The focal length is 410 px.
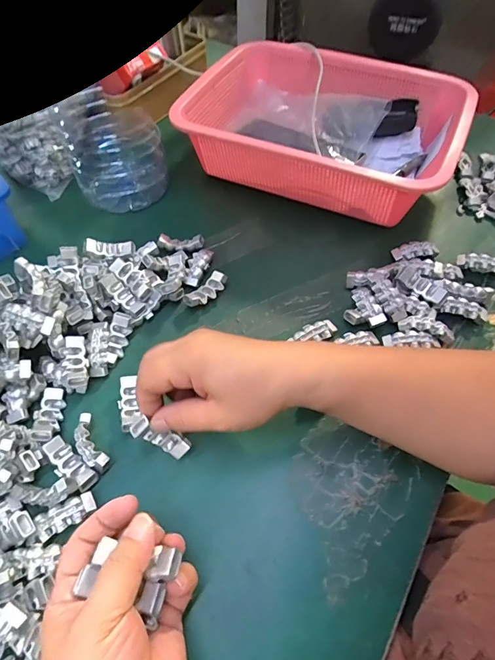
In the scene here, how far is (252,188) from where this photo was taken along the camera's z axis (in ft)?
1.616

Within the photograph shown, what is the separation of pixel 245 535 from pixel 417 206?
1.303ft

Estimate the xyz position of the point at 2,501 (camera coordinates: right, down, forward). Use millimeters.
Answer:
(-174, 121, 289)

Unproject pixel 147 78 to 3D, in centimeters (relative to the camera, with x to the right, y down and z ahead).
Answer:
(-12.7, -32.0, 51.9)

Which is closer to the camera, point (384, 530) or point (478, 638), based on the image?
point (478, 638)

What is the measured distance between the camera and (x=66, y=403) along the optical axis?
13.43 inches

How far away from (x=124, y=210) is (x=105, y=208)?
2.2 centimetres

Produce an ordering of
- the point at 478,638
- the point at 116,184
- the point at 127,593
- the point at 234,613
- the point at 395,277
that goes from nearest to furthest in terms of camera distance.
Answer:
the point at 478,638, the point at 127,593, the point at 234,613, the point at 395,277, the point at 116,184

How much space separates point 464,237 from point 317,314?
7.71 inches

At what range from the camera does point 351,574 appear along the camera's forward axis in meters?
0.271

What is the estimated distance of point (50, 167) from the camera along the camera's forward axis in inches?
19.21

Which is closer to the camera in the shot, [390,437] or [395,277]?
[390,437]

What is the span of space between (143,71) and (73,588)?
1.752 feet

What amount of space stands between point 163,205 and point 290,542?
385mm

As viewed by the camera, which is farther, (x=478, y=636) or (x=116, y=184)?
(x=116, y=184)

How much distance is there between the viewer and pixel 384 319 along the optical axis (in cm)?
36.5

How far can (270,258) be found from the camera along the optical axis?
1.410 ft

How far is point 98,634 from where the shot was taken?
0.187m

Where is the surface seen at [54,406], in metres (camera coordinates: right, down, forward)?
(-0.159, 0.063, 0.336)

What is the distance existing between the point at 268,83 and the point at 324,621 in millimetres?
597

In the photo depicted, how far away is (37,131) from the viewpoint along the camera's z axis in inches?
18.39

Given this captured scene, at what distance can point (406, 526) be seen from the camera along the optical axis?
286 millimetres

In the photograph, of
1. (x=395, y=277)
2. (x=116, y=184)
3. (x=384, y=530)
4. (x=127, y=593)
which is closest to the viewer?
(x=127, y=593)
